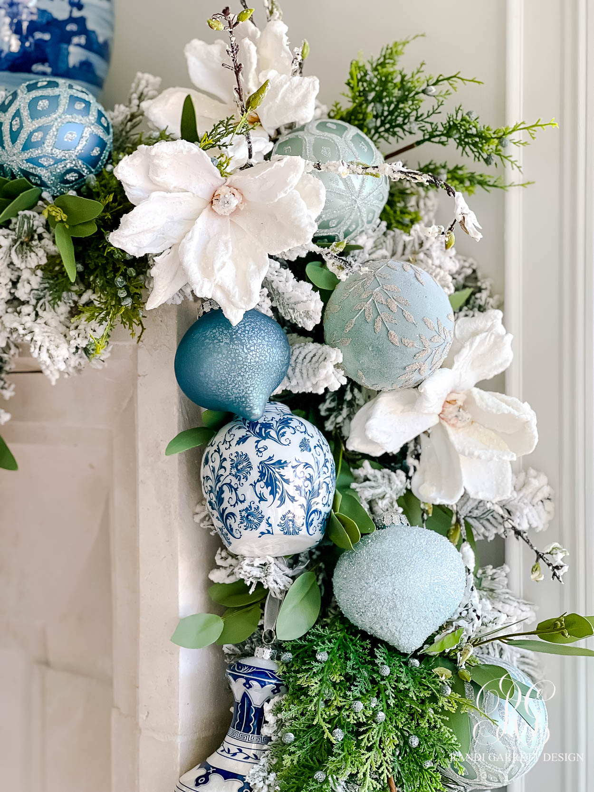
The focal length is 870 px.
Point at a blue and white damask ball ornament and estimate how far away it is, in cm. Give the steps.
Pixel: (268, 484)
Opposite edges: (268, 554), (270, 402)
Size in pixels = sqrt((270 - 268)^2 + (554 - 402)^2) = 152 px
Physical size ≈ 12.0 cm
Distance from the camera = focal length * physical size / size in pixels = 870 * 12.0 / 152 = 68.7 cm
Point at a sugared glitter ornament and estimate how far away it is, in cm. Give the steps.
Pixel: (400, 584)
Opposite edges: (337, 596), (465, 571)
Size in pixels = sqrt((465 - 337)^2 + (596 - 571)^2) = 130 px
Physical size ≈ 10.1 cm
Distance from the camera = focal length * physical size / size in pixels = 870 * 10.1 / 130 = 67.6 cm
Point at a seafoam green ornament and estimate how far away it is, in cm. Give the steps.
Pixel: (389, 324)
Opposite edges: (362, 267), (417, 384)
Size in pixels = sqrt((417 - 362)^2 + (384 - 267)^2) = 129 px
Physical size ≈ 9.9 cm
Distance from the camera = focal length * physical size / size in pixels = 870 * 9.9 / 129 = 66.8 cm
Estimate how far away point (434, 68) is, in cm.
82.0
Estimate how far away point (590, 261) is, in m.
0.763
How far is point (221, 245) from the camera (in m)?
0.626
